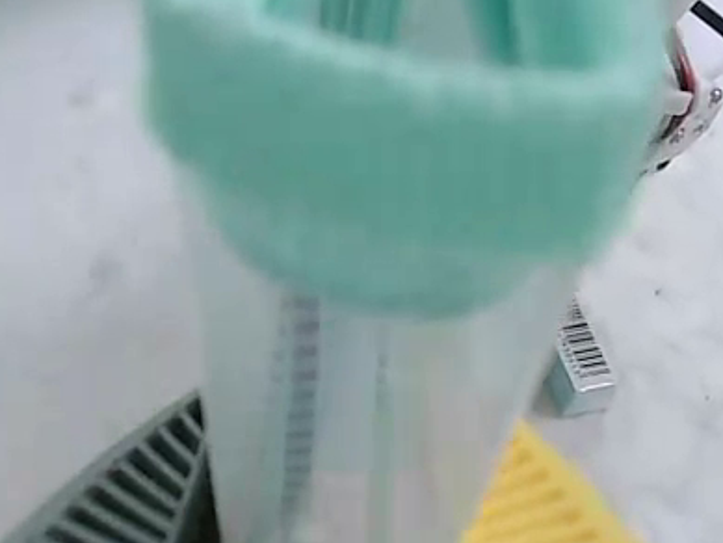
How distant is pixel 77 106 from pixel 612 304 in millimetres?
234

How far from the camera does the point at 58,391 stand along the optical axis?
0.268 metres

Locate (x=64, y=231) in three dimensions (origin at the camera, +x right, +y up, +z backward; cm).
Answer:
(-11.3, 1.5, -31.2)

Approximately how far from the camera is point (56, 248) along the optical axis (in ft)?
1.006

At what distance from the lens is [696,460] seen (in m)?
0.261

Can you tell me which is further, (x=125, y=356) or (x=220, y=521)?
(x=125, y=356)

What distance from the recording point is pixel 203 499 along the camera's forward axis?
0.105 meters

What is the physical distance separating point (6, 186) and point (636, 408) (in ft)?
0.807

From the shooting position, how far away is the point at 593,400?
0.268 metres

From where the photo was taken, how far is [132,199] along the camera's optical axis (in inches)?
12.71

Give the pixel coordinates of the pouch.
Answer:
(400, 158)

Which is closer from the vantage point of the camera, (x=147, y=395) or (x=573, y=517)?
(x=573, y=517)

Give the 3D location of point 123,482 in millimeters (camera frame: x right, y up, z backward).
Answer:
(-29, -26, -103)

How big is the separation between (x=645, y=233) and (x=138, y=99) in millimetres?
216

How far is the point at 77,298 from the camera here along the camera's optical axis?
0.292 metres

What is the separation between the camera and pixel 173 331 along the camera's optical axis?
0.931 feet

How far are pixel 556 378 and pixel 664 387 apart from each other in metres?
0.035

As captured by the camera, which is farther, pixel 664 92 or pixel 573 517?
pixel 664 92
